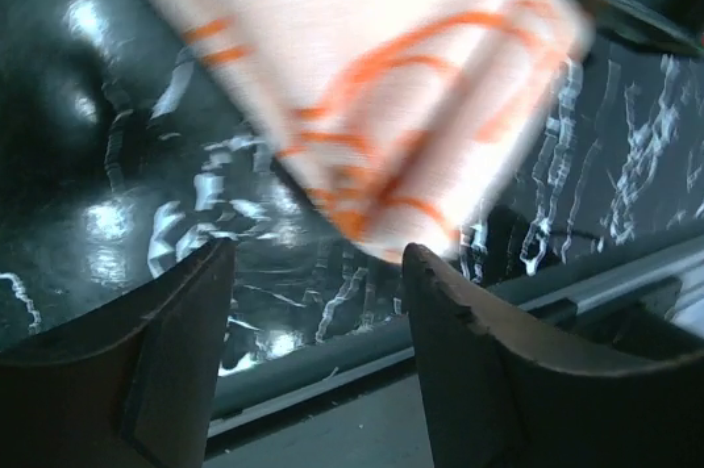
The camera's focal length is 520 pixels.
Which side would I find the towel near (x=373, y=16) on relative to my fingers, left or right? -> right
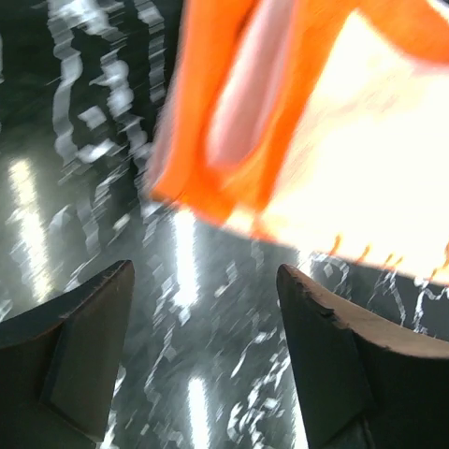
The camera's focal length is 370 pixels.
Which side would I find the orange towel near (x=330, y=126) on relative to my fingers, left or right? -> right
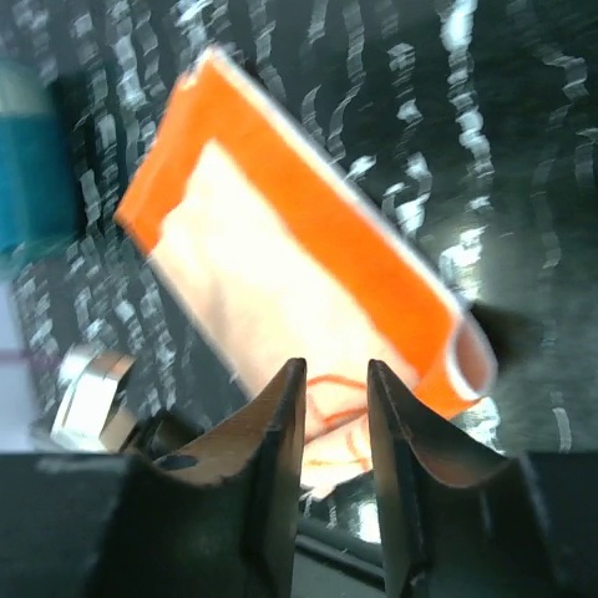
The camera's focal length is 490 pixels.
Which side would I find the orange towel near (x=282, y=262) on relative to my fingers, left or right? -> left
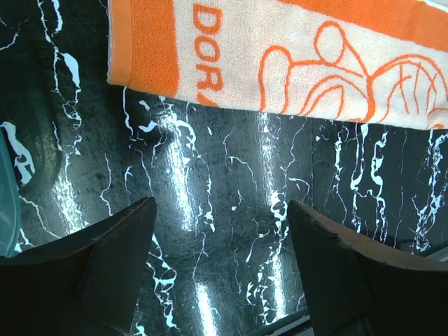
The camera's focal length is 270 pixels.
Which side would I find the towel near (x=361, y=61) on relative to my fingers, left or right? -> right
